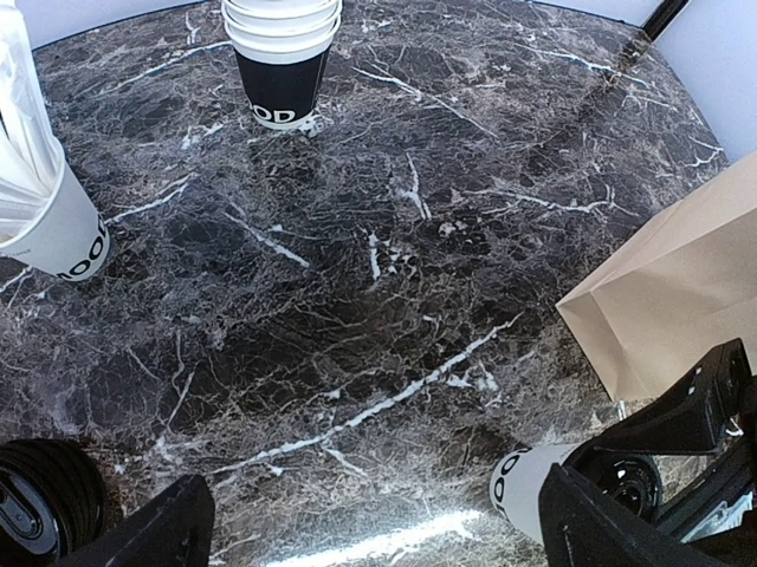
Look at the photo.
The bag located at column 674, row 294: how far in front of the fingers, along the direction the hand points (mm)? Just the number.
137
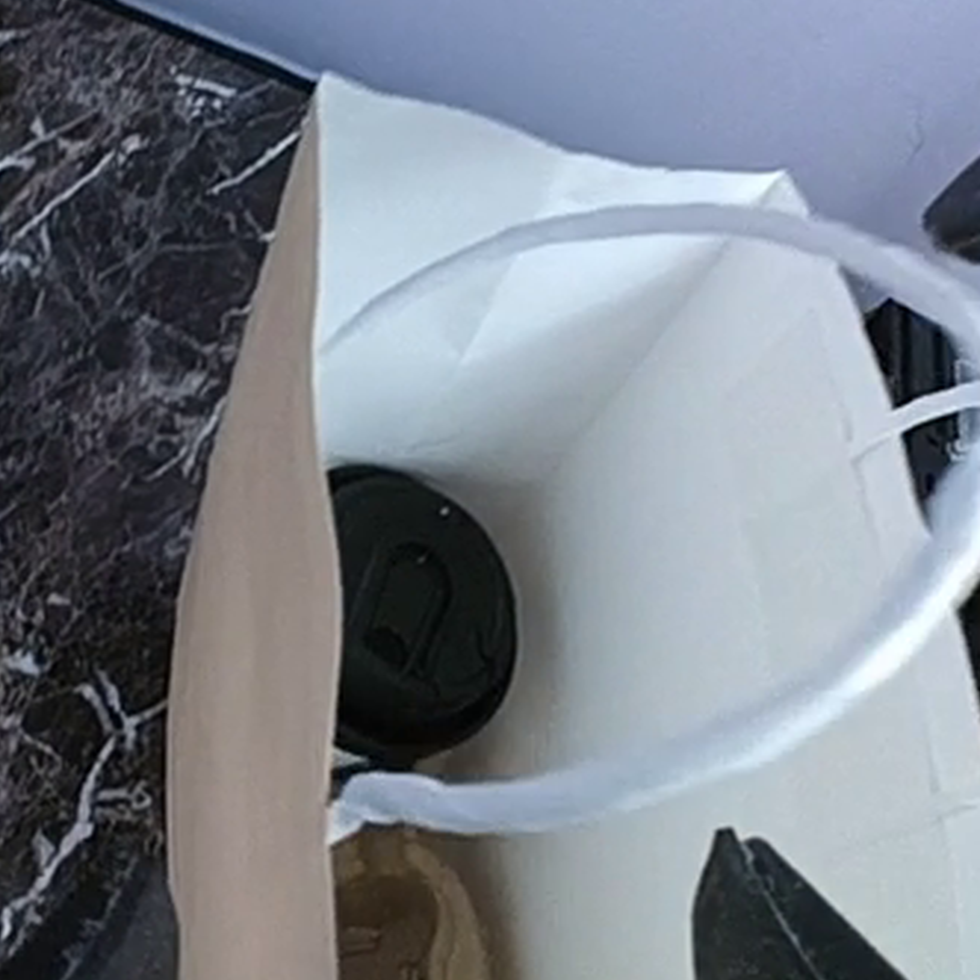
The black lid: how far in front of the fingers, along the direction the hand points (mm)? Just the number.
163
